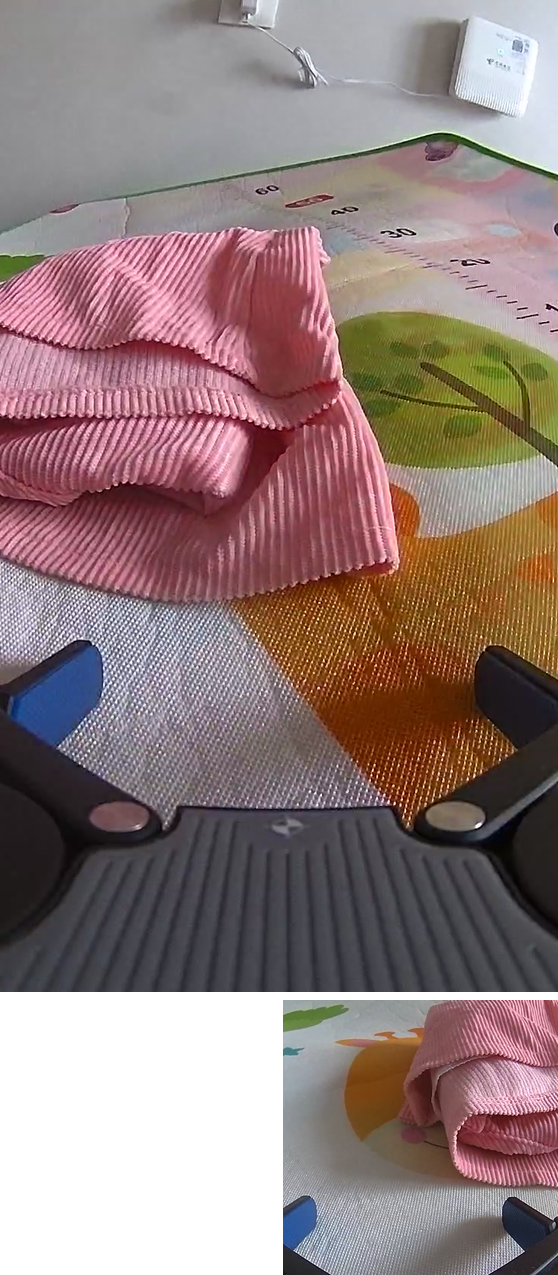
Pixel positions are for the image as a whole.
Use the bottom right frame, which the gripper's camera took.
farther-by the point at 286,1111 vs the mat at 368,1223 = 73 millimeters
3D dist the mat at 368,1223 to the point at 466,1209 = 54 millimeters
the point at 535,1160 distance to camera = 178 millimeters
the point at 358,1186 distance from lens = 169 millimeters
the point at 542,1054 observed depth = 191 millimeters
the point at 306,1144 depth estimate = 195 millimeters
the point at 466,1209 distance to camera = 159 millimeters
